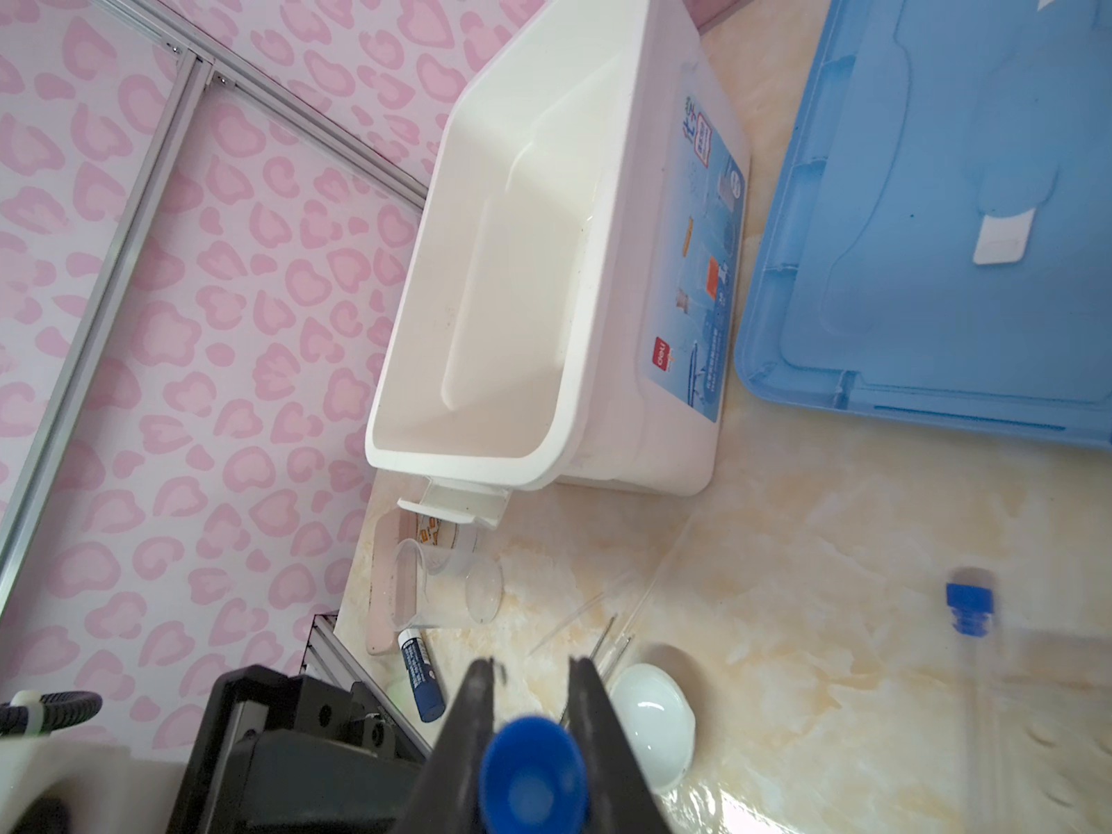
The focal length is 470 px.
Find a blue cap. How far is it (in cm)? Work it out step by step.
Location: (530, 777)
Endpoints: (479, 775), (586, 775)
Apparent span = 586 - 479 = 107 px
Physical span ~ 1.5 cm
Depth = focal length * physical span / apparent span = 470 * 1.5 / 107 = 6.6 cm
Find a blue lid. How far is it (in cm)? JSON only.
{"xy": [975, 288], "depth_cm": 24.2}
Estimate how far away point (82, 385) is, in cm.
58.6
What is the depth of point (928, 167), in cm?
27.4
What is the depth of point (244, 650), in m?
0.741
